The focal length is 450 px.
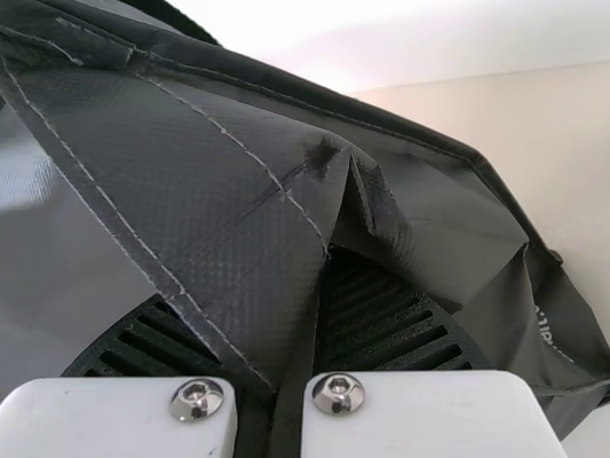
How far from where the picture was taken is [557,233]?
14.59 inches

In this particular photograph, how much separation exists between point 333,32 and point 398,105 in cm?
11.9

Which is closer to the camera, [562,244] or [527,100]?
[562,244]

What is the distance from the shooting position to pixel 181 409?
66 millimetres

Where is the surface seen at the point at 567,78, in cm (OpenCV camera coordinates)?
(25.1, -14.4, 41.5)

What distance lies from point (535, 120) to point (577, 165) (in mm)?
67

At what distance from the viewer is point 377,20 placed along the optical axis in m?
0.464

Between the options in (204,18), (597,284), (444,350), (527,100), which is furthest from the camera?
(204,18)

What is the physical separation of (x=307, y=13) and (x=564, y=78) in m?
0.277

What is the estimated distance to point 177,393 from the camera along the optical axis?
0.068 meters

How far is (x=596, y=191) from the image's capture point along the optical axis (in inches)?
14.20

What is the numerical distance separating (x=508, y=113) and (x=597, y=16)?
0.115 m

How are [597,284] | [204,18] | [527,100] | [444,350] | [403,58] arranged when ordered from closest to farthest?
[444,350], [597,284], [527,100], [403,58], [204,18]

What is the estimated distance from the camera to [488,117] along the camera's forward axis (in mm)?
461

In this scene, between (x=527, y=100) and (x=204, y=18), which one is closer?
(x=527, y=100)

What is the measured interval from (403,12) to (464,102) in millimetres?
121

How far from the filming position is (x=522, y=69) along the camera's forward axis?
17.59 inches

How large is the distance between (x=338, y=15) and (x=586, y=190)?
305mm

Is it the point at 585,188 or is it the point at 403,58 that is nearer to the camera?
the point at 585,188

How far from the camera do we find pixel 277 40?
0.576 metres

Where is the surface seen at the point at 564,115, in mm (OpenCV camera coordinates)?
(242, -106, 404)

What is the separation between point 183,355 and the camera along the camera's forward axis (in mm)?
80

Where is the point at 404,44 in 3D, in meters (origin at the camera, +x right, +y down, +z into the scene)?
(0.109, -0.202, 0.483)
